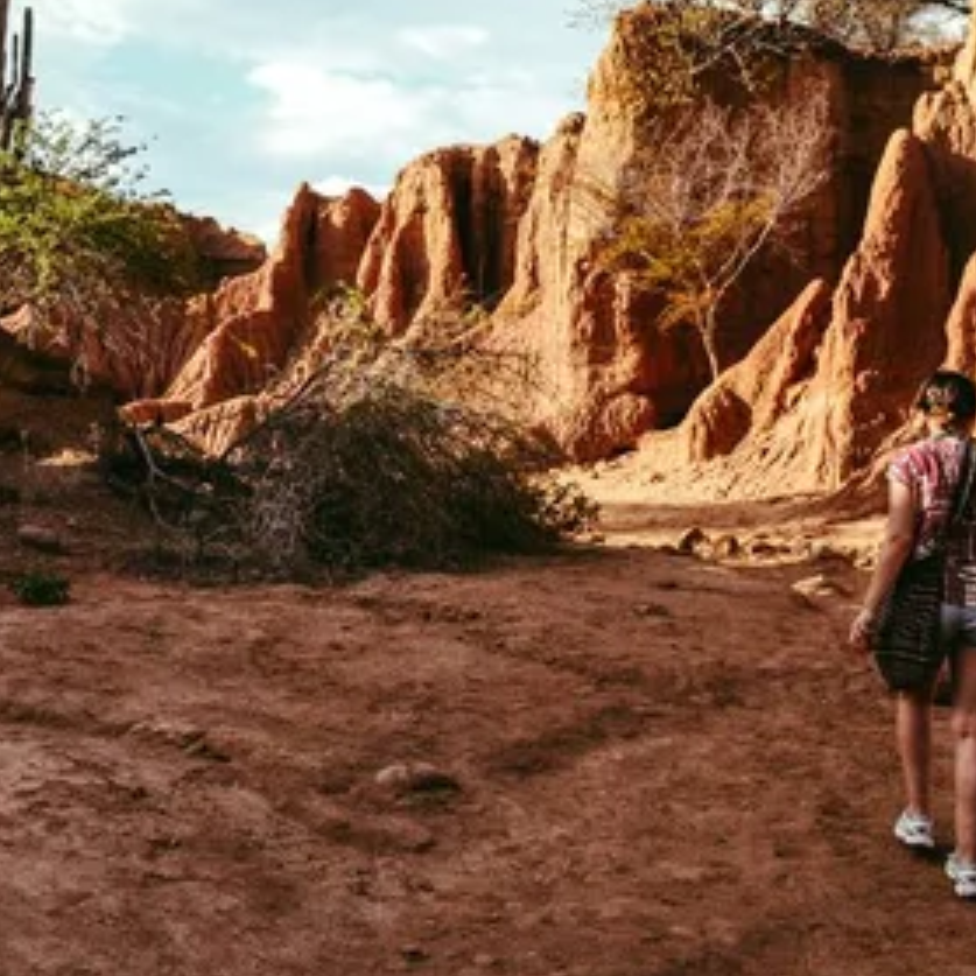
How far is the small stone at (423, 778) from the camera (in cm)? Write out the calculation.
Edge pixels: (374, 782), (459, 780)
Physical size ≈ 31.7 cm
Size in the image = √((459 − 374)² + (782 − 780)²) = 85 px
Focal length ≈ 1740 px
Distance from the camera = focal length × physical size / size in the image = 1740 × 31.7 / 85 = 648.9 cm
